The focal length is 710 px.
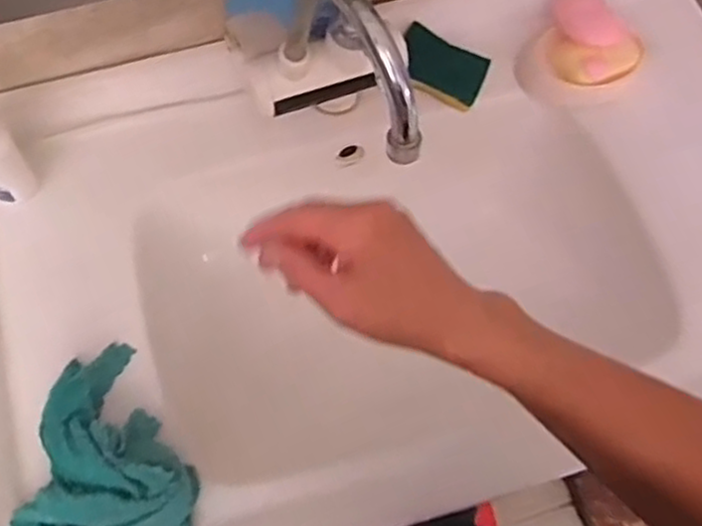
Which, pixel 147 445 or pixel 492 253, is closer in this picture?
pixel 147 445

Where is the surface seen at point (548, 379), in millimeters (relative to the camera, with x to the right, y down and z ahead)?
(101, 58, 412)

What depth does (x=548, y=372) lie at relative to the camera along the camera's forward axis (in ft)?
1.356

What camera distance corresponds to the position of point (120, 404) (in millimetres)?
616

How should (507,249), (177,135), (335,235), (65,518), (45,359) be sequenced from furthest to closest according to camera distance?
(507,249) → (177,135) → (45,359) → (65,518) → (335,235)

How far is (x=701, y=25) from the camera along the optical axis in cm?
78.5

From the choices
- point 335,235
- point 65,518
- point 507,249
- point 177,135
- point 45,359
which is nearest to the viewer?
point 335,235

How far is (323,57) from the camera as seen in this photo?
2.040 ft

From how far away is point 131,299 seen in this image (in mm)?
658

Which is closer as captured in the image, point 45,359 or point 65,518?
point 65,518

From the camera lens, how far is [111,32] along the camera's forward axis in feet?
1.991

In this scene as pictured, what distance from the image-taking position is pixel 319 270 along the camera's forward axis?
16.15 inches

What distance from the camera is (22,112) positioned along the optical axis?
2.098ft

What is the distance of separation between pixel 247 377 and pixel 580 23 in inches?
19.48

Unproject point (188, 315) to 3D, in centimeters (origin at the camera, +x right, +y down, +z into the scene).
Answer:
(-16.5, 5.1, 71.5)

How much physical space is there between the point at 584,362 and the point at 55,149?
1.620 feet

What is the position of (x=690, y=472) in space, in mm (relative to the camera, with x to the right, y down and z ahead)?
(159, 97, 393)

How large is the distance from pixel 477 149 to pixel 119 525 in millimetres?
479

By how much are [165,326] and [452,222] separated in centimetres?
31.2

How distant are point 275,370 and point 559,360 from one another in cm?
39.7

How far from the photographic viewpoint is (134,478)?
0.563 metres

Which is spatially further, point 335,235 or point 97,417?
point 97,417

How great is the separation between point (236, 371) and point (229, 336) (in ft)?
0.117
